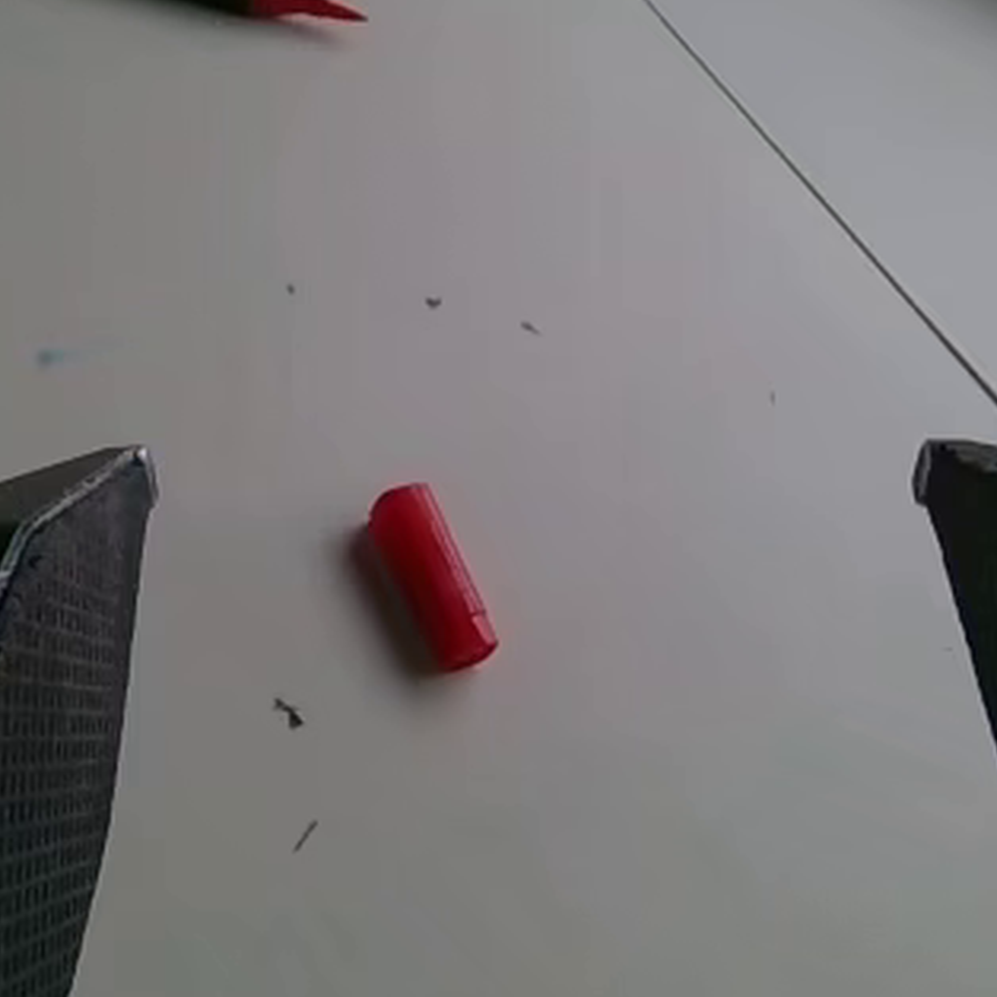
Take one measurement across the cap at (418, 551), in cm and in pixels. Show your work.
Actual span ≈ 3.2 cm
Endpoints: (388, 490), (474, 664)
Apparent span = √((474 − 388)² + (664 − 490)²) = 194 px
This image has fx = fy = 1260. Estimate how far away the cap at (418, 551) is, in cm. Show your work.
Distance = focal length × actual span ÷ apparent span = 1260 × 3.2 ÷ 194 = 20.8 cm
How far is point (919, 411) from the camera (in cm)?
27.2
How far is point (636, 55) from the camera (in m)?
0.329
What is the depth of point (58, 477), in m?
0.088
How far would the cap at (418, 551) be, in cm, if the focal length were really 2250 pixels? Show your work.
Distance = focal length × actual span ÷ apparent span = 2250 × 3.2 ÷ 194 = 37.1 cm
